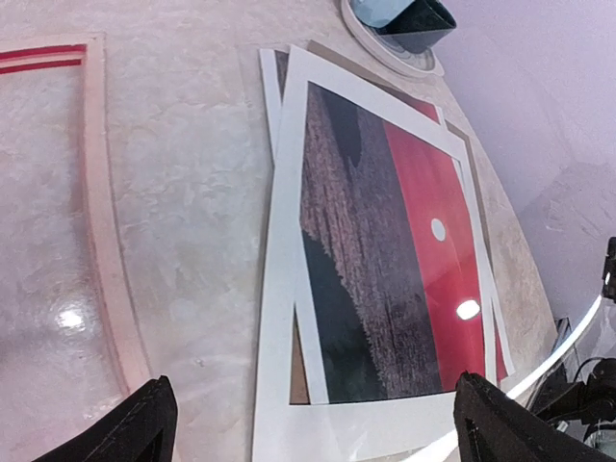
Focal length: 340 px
What's the additional depth of the spot at (x=472, y=215) compared with the spot at (x=34, y=357)? Use inches. A rough figure will do. Answer: 11
What's the additional depth of the spot at (x=491, y=171) compared with the spot at (x=106, y=394)? Use inches. A rough figure will do. Answer: 14
Can you tell how far the spot at (x=184, y=258) is from the camera? Use inches. A rough figure will do. Answer: 9
Estimate the distance from the camera to the spot at (x=344, y=334). Use inches. A rough figure will do. Answer: 10
